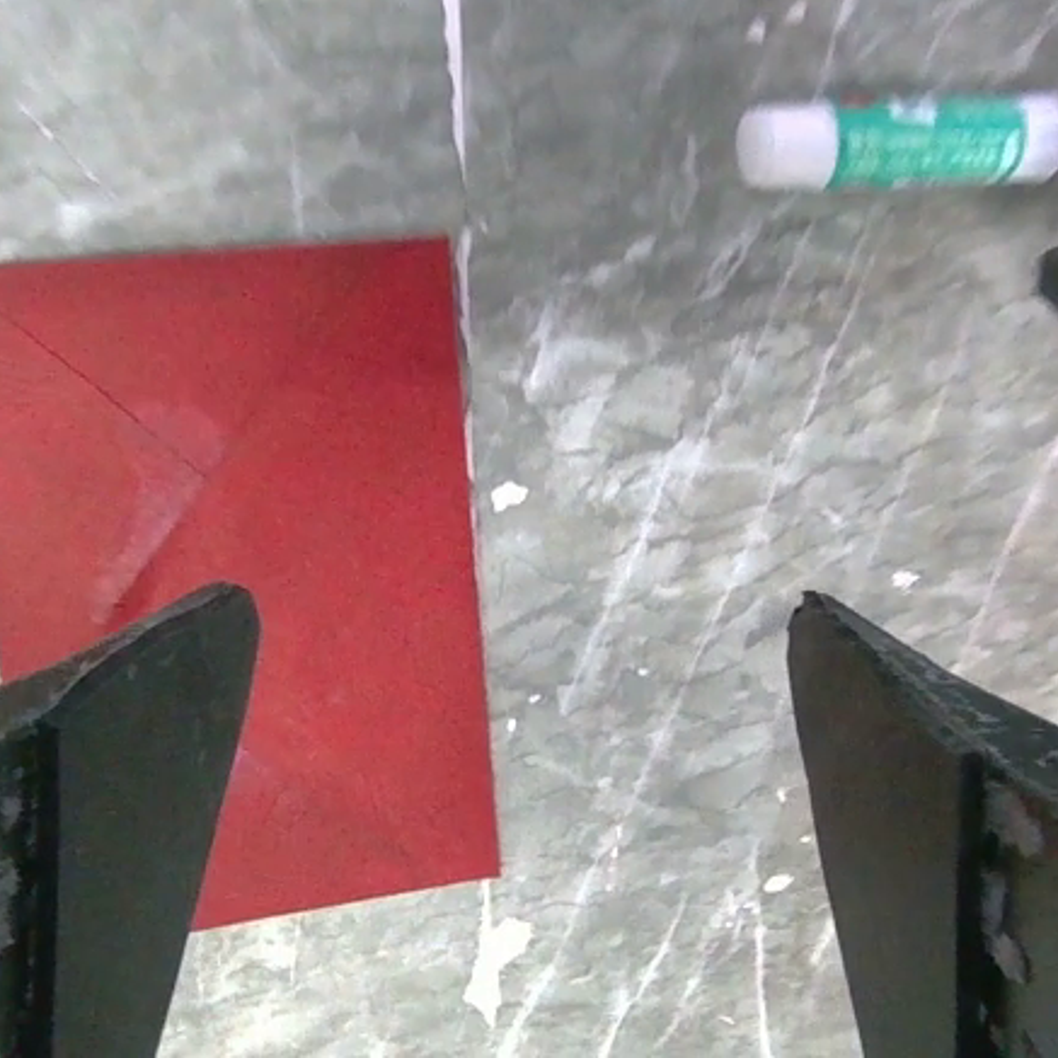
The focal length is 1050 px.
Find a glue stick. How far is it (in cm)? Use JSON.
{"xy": [887, 144], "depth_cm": 23.2}
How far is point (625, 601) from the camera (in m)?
0.27
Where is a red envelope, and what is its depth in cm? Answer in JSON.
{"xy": [204, 403], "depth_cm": 23.0}
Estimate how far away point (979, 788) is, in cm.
8.2
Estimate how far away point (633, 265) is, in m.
0.25
